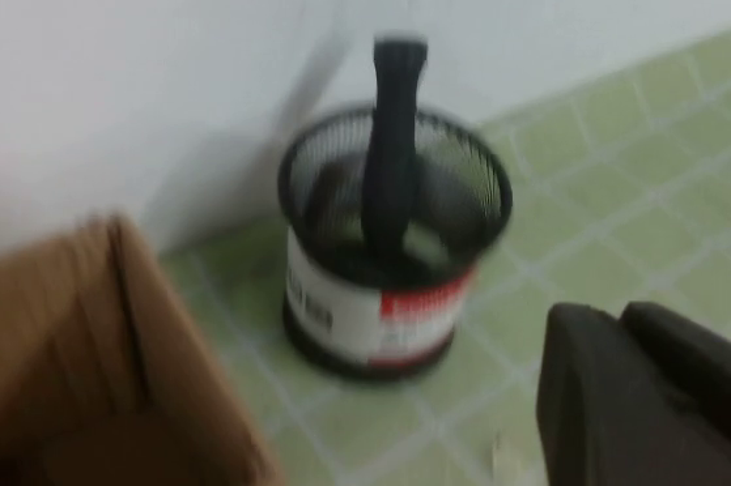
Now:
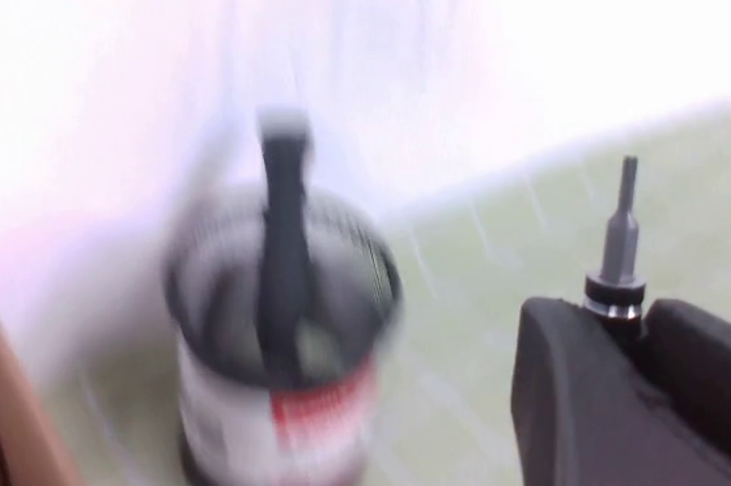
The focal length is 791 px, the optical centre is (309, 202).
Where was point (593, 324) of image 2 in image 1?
on the gripper
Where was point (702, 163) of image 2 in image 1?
out of view
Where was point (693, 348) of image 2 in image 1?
on the gripper
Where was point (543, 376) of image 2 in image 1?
on the gripper
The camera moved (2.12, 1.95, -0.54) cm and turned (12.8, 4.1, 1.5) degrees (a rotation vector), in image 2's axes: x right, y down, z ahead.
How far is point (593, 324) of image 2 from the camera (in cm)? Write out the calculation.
Match in image 1: it moves with the camera, so can't triangulate
Depth by eye ≈ 10.3 cm
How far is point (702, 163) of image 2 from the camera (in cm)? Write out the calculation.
Match in image 1: out of view, so can't triangulate
Depth by eye ≈ 50.2 cm
